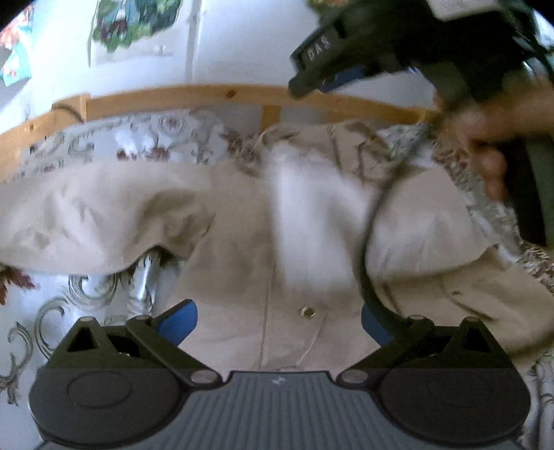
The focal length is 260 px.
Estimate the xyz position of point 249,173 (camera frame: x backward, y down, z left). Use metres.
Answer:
(-0.480, -0.127, 0.059)

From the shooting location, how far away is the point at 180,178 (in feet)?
1.374

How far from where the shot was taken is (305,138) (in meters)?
0.487

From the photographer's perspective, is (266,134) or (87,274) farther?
(266,134)

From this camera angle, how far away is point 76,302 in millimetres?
206

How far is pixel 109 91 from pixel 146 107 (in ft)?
0.497

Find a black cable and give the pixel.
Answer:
[367,242]

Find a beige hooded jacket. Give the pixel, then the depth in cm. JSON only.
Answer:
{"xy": [242, 284], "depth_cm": 30.1}

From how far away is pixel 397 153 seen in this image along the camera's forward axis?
557 millimetres

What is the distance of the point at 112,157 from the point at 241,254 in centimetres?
28.2

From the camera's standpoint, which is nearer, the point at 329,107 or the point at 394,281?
the point at 394,281

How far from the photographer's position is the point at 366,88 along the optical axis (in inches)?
26.49

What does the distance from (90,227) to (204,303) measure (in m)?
0.192

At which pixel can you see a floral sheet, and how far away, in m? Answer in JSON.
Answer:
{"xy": [87, 298], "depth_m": 0.219}

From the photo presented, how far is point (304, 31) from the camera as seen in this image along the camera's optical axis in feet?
1.773

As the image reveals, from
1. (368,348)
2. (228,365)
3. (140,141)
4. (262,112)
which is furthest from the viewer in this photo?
(262,112)

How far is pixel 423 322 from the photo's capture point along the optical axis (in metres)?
0.086

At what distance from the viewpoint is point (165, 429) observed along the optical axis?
3.9 centimetres

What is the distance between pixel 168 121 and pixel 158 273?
37.0 cm

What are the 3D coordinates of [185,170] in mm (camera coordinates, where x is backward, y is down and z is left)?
(-449, -130, 177)
